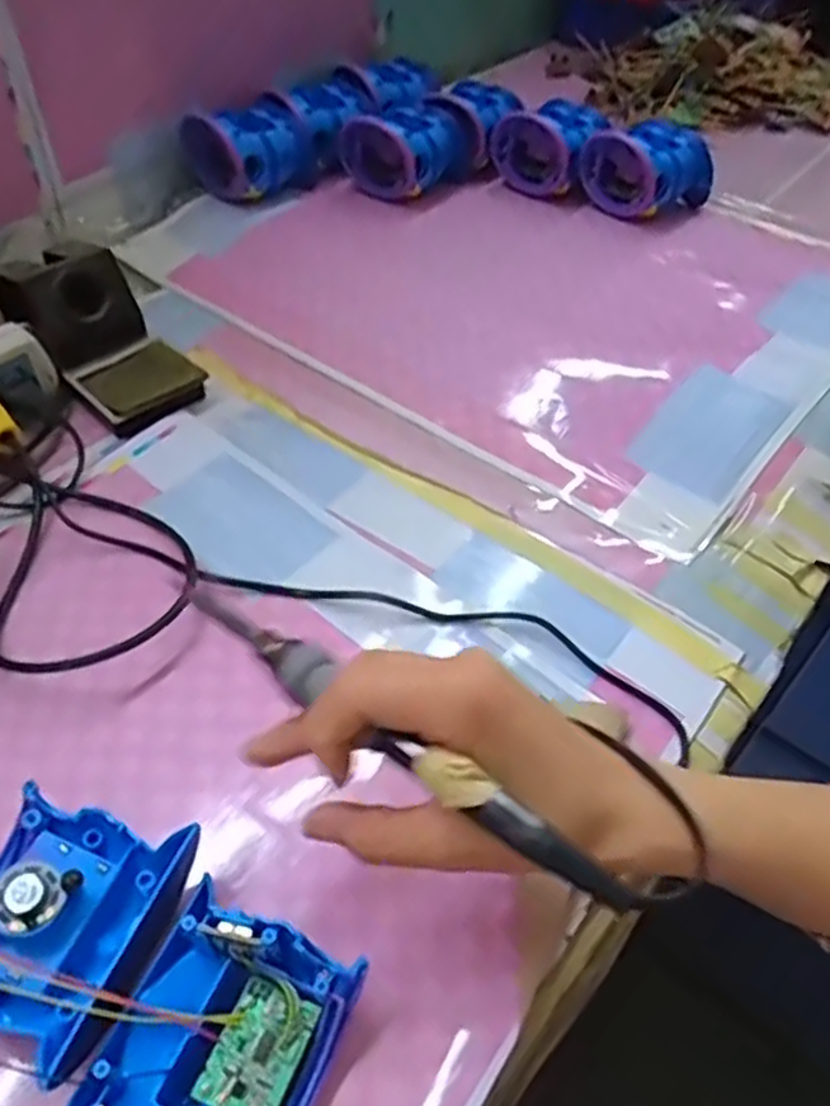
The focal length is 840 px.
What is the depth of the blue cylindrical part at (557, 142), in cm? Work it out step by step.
Opposite edges: (494, 127), (609, 127)
Actual span ~ 10.5 cm
Span in pixels = 609 - 494 = 115 px
Depth = focal length * actual span / span in pixels = 840 * 10.5 / 115 = 76.7 cm
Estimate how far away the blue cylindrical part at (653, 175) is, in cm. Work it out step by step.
Opposite edges: (577, 169), (713, 169)
Actual span ~ 11.9 cm
Span in pixels = 713 - 577 = 136 px
Depth = focal length * actual span / span in pixels = 840 * 11.9 / 136 = 73.5 cm
